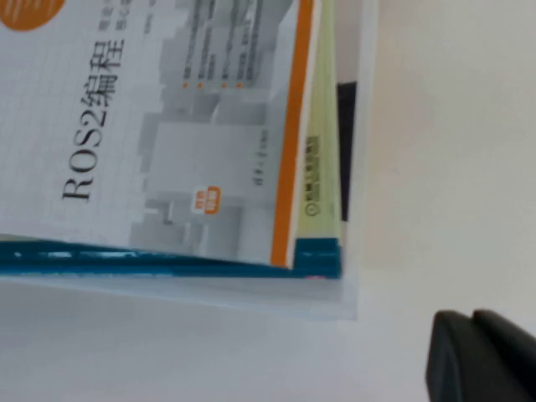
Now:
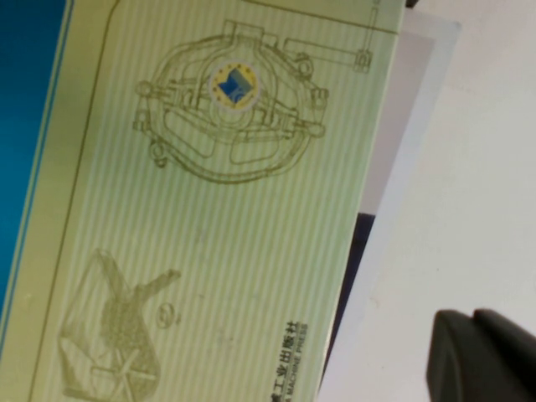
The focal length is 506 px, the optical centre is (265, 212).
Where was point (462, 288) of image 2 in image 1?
[464, 143]
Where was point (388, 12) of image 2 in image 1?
out of view
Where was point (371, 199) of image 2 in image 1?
[356, 70]
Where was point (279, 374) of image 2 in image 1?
[308, 171]
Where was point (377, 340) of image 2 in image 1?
[406, 198]
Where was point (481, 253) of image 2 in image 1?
[470, 115]
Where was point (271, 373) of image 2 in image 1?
[303, 171]
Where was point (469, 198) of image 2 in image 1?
[449, 81]
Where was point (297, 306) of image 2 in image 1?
[311, 127]
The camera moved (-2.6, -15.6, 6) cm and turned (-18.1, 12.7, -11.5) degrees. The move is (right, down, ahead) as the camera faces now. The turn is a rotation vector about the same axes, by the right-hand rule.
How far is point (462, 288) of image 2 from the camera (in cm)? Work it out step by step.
Same point in image 1: (464, 143)
Lens distortion: small
Without the rotation = (464, 143) rotated by (18.1, -12.7, 11.5) degrees = (380, 11)
Parallax in y = 11 - 288 = -277 px
Pixels from centre = 11 - 212 = -201 px
Depth = (focal length * move down - pixels from centre * move ahead) / parallax = (506 * (-15.6) - (-201) * 6) / (-277) = (-7893.6 - (-1206)) / (-277) = -6687.6 / (-277) = 24.1 cm
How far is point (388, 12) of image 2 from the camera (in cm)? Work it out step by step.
Same point in image 1: out of view, so can't triangulate
Estimated depth: about 17.4 cm
